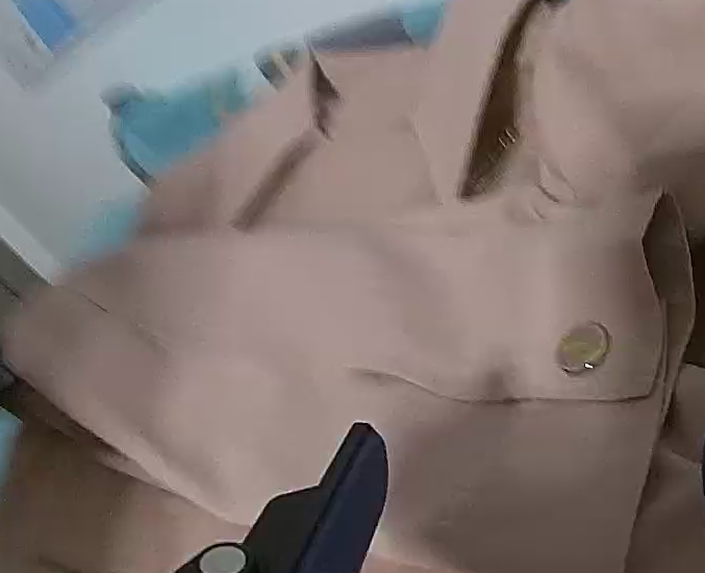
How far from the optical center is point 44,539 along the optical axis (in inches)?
13.04

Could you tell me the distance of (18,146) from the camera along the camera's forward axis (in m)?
0.966

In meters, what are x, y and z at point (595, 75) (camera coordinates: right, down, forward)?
(0.073, -0.067, 0.185)

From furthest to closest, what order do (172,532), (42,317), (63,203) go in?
1. (63,203)
2. (42,317)
3. (172,532)

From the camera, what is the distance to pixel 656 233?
14.8 centimetres

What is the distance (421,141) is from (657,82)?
0.486ft

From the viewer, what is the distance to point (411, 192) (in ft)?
0.953

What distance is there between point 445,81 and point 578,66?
105 millimetres

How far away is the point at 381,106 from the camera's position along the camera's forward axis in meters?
0.345

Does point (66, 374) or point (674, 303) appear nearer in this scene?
point (674, 303)

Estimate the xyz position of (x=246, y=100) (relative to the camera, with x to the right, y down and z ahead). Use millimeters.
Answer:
(-95, -154, 529)

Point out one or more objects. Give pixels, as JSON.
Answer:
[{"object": "round snap button", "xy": [584, 347]}]

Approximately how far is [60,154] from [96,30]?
36.1 centimetres

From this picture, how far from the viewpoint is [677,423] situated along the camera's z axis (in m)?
0.133

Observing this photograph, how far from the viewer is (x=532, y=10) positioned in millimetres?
259

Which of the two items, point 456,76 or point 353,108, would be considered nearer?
point 456,76

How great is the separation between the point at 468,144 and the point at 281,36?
0.275m

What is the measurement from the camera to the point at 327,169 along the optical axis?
344 mm
